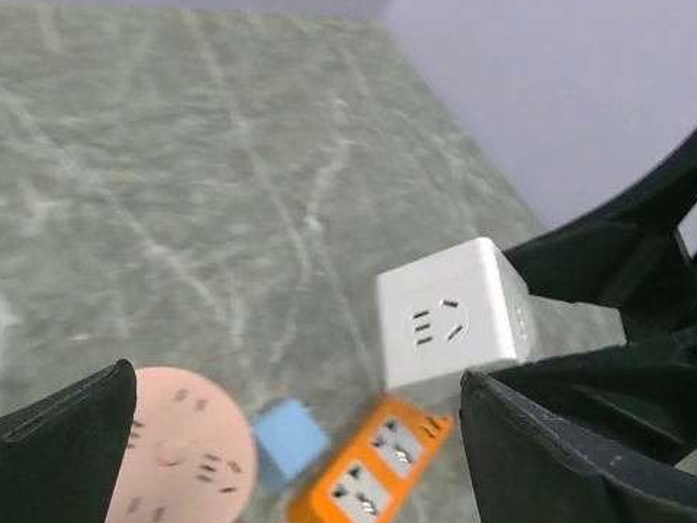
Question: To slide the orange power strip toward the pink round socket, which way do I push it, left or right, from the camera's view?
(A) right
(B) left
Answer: (B) left

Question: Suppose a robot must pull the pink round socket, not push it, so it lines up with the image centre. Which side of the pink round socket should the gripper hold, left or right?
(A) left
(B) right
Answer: (B) right

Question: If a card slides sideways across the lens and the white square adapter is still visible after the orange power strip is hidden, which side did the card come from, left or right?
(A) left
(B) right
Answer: (A) left

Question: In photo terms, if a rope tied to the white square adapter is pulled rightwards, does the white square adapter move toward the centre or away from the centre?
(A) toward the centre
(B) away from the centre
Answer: (B) away from the centre

